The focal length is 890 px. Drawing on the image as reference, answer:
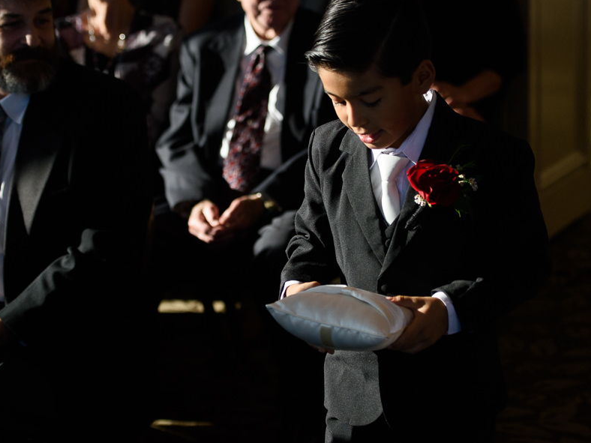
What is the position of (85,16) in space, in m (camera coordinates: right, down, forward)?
(-0.78, -0.76, 3.26)

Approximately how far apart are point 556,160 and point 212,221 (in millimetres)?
2132

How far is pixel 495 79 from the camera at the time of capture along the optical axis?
11.6 feet

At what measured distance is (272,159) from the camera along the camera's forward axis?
2.90 m

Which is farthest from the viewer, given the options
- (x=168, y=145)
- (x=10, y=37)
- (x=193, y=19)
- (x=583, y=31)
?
(x=583, y=31)

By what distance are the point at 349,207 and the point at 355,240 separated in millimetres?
59

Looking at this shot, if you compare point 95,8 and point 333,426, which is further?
point 95,8

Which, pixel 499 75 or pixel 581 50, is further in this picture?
pixel 581 50

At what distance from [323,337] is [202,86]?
1.76 meters

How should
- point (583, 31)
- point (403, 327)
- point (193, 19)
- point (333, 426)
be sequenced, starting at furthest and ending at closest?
1. point (583, 31)
2. point (193, 19)
3. point (333, 426)
4. point (403, 327)

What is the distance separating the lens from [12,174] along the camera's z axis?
2.10 m

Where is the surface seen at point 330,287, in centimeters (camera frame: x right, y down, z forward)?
(6, 11, 144)

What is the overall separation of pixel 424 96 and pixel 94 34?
1.97m

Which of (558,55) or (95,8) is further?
(558,55)

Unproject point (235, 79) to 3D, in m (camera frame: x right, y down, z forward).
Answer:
(-0.20, -0.47, 2.96)

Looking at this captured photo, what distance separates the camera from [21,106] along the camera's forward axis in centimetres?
216

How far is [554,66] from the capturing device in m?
4.07

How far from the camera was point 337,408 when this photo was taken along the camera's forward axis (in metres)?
1.62

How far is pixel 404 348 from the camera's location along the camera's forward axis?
4.61 ft

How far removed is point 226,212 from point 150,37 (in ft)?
2.90

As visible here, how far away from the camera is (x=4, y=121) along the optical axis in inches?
84.5

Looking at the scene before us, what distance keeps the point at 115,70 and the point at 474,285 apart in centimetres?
206

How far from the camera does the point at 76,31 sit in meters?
3.20
